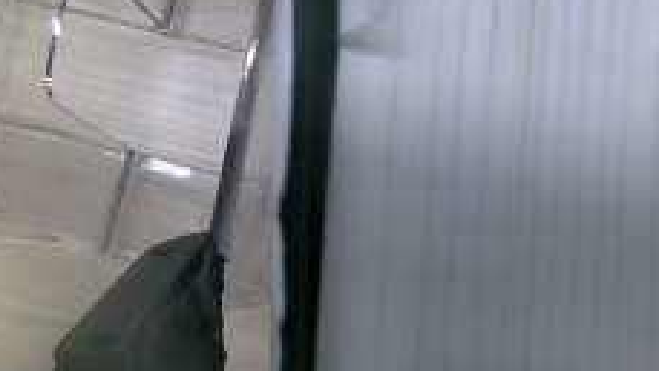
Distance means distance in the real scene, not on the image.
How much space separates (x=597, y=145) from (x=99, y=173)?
255 millimetres

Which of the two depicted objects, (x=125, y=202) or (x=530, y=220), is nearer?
(x=530, y=220)

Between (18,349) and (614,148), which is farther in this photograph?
(18,349)

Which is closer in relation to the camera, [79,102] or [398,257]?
[398,257]

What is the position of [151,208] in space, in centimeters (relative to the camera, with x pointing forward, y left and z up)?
(27.7, 7.7, -1.0)

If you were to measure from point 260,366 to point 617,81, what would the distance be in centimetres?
22.8

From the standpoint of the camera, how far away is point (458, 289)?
0.061 m

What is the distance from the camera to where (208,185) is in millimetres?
275

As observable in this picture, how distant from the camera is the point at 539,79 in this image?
0.201ft

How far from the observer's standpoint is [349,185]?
6.3 centimetres

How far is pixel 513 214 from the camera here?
0.199 feet

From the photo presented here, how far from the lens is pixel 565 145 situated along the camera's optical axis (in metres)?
0.061

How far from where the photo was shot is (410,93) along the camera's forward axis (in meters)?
0.063

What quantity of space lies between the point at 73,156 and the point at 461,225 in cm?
25.6

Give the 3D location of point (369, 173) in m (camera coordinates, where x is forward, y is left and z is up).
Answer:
(0.063, -0.004, 0.001)

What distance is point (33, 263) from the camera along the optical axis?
0.280m

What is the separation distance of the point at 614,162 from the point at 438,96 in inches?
0.72

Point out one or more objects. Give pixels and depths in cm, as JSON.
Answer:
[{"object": "book", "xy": [528, 248], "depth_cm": 6.0}, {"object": "organizer", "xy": [70, 76], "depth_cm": 28.8}]
